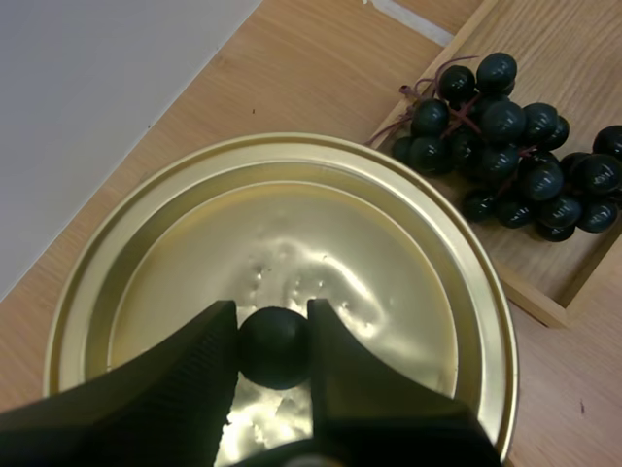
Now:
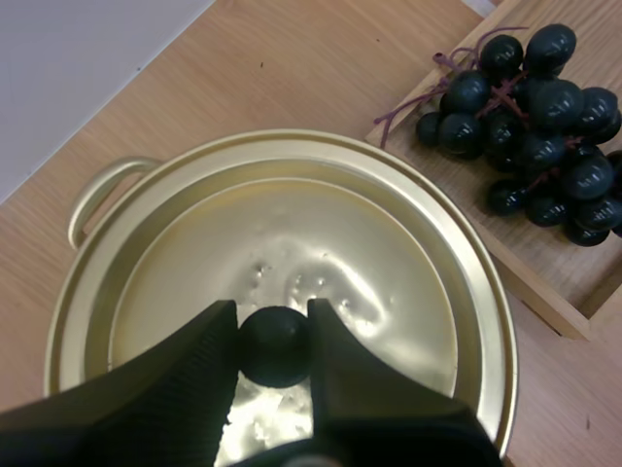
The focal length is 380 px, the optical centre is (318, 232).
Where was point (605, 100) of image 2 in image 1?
[546, 113]
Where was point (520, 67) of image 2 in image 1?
[475, 90]
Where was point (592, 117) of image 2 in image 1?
[538, 128]
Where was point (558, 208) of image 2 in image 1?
[522, 211]
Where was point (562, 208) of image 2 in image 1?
[526, 210]
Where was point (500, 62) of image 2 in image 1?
[455, 89]
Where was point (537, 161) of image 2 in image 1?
[495, 172]
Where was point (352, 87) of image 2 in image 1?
[334, 121]
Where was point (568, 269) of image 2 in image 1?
[545, 265]
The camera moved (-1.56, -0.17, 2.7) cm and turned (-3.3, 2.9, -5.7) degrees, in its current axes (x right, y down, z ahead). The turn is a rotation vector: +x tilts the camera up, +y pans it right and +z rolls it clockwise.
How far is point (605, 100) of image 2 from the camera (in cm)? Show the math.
Match in image 1: (546, 113)
Lens distortion: small
Corrected for the turn = (546, 113) rotated by (3.3, -2.9, 5.7) degrees = (536, 115)
Parallax in x = 536 − 605 = -69 px
Pixels from centre = 536 − 318 = 218 px
Depth = (focal length × move right − pixels from centre × move ahead) / parallax = (380 × (-1.56) − 218 × 2.7) / (-69) = (-592.8 − 588.6) / (-69) = -1181.4 / (-69) = 17.1 cm
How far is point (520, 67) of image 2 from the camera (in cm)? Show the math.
Match in image 1: (475, 90)
Lens distortion: small
Corrected for the turn = (475, 90) rotated by (3.3, -2.9, 5.7) degrees = (470, 83)
Parallax in x = 470 − 520 = -50 px
Pixels from centre = 470 − 318 = 152 px
Depth = (focal length × move right − pixels from centre × move ahead) / parallax = (380 × (-1.56) − 152 × 2.7) / (-50) = (-592.8 − 410.4) / (-50) = -1003.2 / (-50) = 20.1 cm
